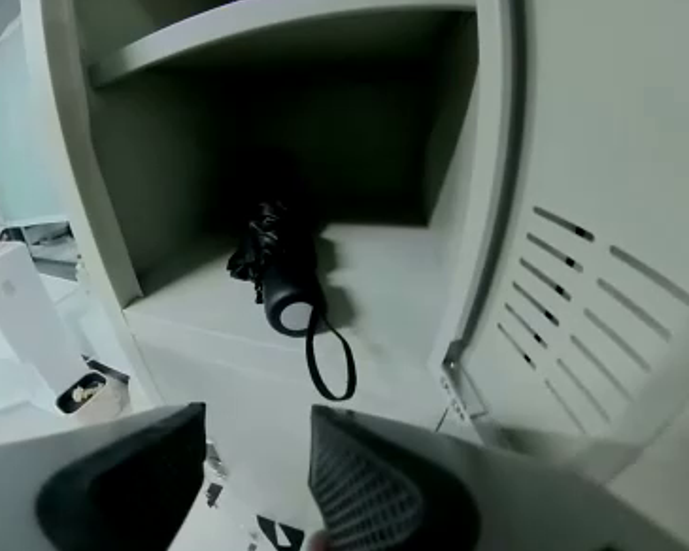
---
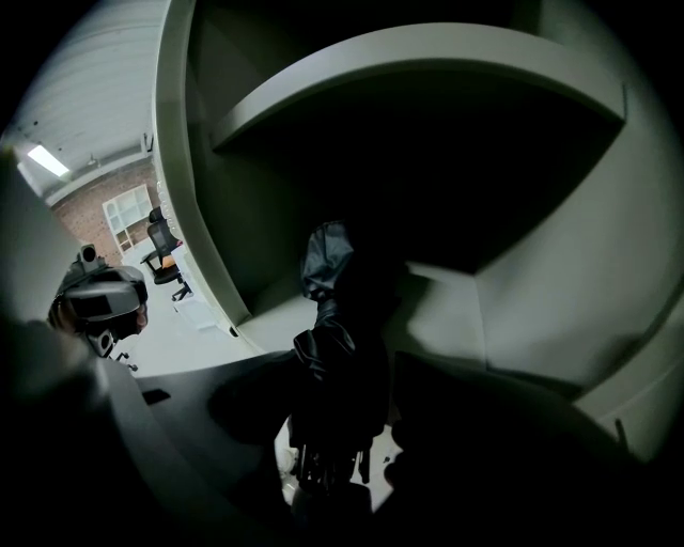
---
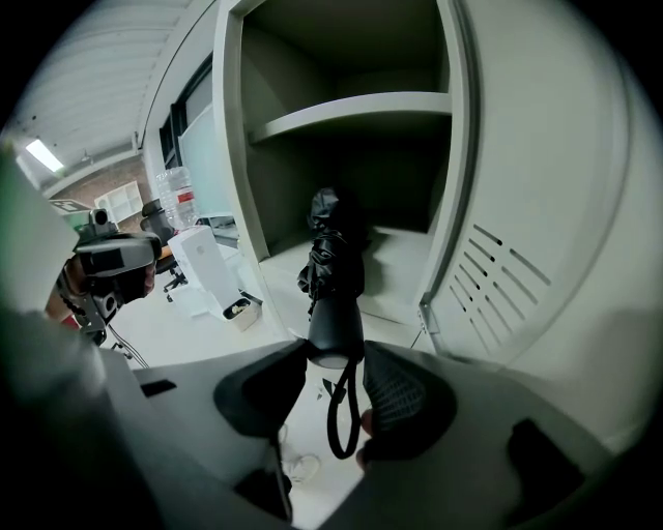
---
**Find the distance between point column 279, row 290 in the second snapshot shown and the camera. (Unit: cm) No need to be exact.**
~23cm

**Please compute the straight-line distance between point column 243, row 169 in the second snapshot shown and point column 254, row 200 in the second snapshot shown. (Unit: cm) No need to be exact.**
~4cm

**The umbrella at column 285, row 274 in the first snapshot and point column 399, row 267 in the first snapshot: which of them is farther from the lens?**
Point column 399, row 267 in the first snapshot

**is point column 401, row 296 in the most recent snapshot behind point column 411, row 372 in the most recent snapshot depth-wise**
Yes

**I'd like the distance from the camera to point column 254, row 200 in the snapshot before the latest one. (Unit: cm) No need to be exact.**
~18cm

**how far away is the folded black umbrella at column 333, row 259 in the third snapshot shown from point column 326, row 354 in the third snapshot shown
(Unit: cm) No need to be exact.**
~8cm

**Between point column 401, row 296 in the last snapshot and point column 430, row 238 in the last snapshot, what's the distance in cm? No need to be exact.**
~19cm

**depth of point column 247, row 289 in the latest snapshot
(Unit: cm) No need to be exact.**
~141cm

